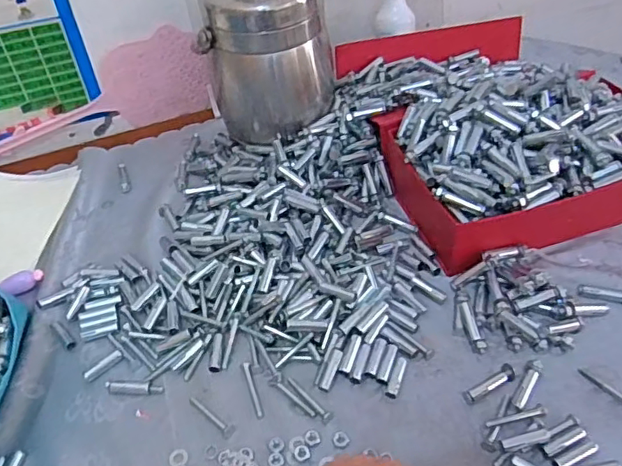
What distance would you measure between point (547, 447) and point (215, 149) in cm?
54.1

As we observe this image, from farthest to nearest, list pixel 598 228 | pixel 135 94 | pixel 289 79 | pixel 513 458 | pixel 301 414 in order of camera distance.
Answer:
pixel 135 94, pixel 289 79, pixel 598 228, pixel 301 414, pixel 513 458

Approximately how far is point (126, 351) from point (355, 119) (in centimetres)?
39.2

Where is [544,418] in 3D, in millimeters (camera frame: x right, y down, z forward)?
(198, 158, 470)

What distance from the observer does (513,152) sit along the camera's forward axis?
1.890 ft

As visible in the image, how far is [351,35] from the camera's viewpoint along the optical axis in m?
0.886

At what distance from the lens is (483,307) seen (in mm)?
554

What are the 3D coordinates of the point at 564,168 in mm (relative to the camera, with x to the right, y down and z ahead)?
(264, -67, 578)

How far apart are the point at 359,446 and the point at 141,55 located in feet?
2.063

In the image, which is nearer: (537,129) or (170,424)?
(170,424)

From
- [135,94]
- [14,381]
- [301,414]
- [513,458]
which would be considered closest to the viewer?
[513,458]

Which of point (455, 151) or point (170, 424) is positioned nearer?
point (170, 424)

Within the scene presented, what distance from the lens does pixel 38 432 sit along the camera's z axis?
0.508m

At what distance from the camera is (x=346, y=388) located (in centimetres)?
50.8

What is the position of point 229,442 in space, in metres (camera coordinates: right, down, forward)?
(-0.071, 0.182, 0.481)

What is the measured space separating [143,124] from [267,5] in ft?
1.069

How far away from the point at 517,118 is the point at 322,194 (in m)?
0.234

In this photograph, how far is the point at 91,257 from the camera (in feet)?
2.159

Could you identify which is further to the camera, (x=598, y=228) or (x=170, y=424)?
(x=598, y=228)

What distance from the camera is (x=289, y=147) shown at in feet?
2.315

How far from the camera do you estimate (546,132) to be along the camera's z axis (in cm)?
57.2

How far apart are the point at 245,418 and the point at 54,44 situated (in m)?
0.575

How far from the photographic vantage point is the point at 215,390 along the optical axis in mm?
519
